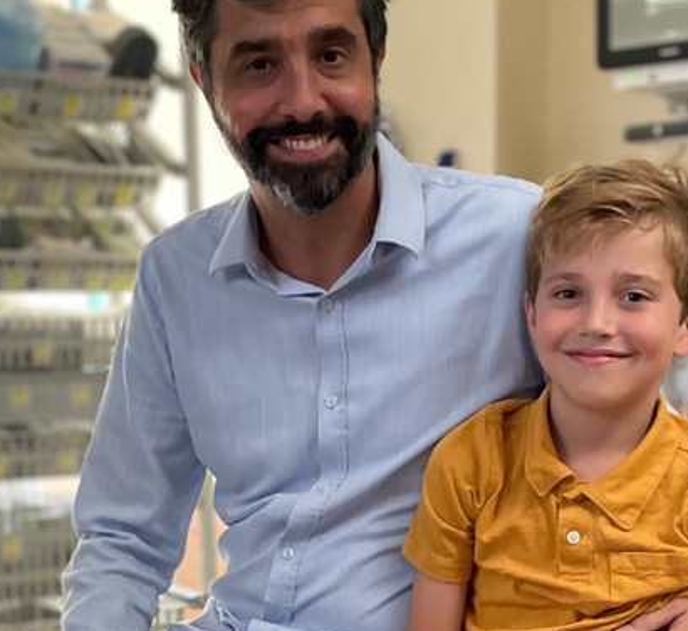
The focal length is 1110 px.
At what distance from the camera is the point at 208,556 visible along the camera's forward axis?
3159 mm

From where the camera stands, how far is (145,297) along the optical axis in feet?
4.99

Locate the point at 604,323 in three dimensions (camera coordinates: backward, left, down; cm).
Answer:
(-113, -27, 1)

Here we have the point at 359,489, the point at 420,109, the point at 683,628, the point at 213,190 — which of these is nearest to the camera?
the point at 683,628

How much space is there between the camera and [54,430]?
2.97m

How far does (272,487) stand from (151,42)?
6.25 ft

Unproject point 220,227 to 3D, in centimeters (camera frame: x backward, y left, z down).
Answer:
(-152, 17, -12)

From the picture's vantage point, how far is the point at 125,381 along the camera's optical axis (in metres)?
1.52

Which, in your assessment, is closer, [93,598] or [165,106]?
[93,598]

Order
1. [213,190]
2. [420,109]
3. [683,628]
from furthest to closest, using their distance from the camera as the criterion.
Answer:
[213,190], [420,109], [683,628]

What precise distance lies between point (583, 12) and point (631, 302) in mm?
2656

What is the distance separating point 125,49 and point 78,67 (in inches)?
6.0

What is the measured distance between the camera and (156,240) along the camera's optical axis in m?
1.54

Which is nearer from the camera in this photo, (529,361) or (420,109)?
(529,361)

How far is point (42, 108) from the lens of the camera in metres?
2.90

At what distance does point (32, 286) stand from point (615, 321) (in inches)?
80.8

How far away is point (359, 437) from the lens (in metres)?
1.37

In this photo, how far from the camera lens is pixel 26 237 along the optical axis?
291cm

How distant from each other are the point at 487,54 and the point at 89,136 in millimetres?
1160

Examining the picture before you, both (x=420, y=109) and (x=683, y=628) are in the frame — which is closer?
(x=683, y=628)

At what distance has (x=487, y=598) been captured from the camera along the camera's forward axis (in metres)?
1.22

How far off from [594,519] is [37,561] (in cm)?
212

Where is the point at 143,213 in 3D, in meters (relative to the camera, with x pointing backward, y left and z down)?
(-3.20, 0.57, -0.29)
